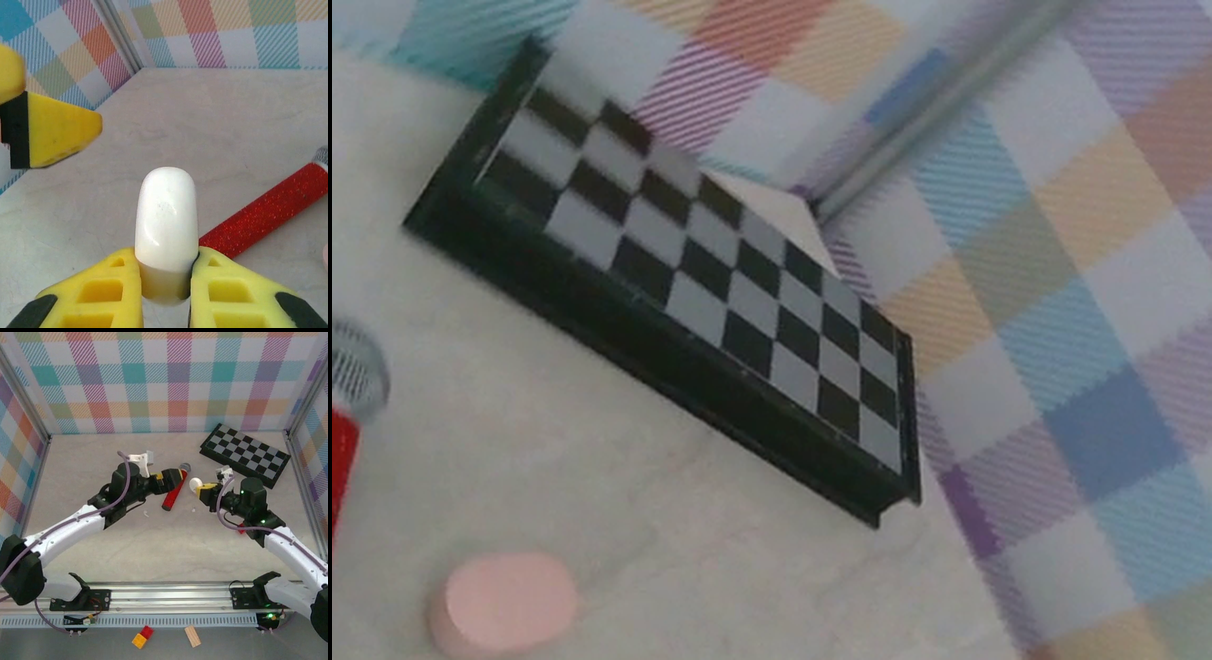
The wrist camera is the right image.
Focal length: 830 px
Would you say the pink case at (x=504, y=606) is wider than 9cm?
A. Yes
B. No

B

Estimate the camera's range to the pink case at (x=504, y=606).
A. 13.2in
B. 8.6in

A

